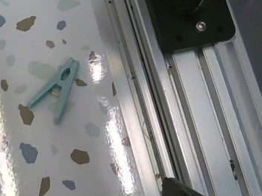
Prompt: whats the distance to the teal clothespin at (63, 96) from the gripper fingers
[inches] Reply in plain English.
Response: The distance from the fingertips to the teal clothespin at (63, 96) is 4 in.

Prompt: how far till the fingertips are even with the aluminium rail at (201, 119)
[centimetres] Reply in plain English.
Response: The approach depth from the fingertips to the aluminium rail at (201, 119) is about 10 cm.

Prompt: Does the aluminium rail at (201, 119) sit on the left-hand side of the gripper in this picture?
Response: no

